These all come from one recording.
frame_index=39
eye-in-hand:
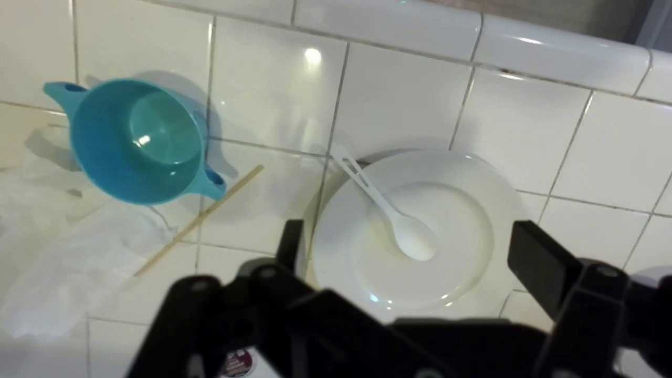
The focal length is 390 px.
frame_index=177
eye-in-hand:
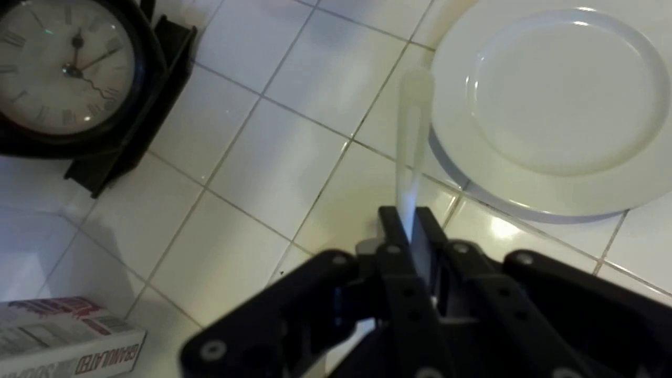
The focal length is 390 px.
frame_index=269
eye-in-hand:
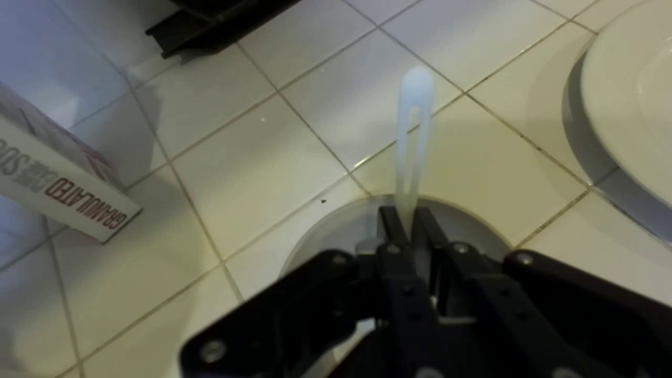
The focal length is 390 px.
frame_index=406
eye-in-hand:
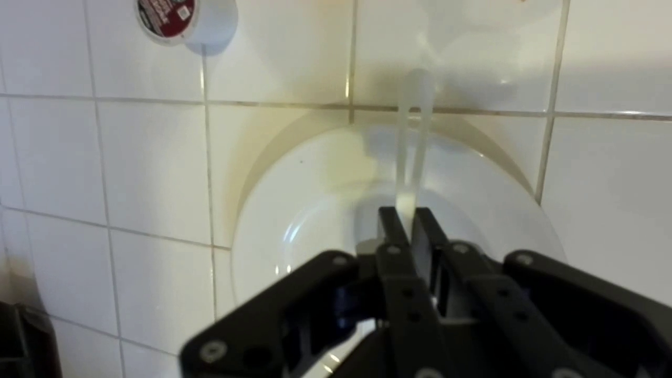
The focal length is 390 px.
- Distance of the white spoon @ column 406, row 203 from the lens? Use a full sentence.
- The estimated depth of the white spoon @ column 406, row 203 from the camera is 177 mm.
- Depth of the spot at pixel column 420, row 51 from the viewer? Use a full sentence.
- Looking through the camera, the spot at pixel column 420, row 51 is about 224 mm away.
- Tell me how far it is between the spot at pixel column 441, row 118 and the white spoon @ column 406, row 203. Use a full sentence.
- Measured in 3D, the distance from the spot at pixel column 441, row 118 to the white spoon @ column 406, row 203 is 75 mm.
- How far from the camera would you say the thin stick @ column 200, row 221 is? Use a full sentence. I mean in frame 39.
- The depth of the thin stick @ column 200, row 221 is 380 mm.
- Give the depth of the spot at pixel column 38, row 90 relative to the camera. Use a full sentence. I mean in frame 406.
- The distance from the camera to the spot at pixel column 38, row 90 is 342 mm.
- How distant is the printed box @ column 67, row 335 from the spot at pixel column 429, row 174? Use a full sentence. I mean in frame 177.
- The estimated distance from the printed box @ column 67, row 335 to the spot at pixel column 429, row 174 is 330 mm.
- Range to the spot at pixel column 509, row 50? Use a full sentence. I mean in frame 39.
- Looking through the camera, the spot at pixel column 509, row 50 is about 329 mm away.
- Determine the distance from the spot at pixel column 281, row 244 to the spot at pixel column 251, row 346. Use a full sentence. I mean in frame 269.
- The Euclidean distance from the spot at pixel column 281, row 244 to the spot at pixel column 251, row 346 measures 187 mm.
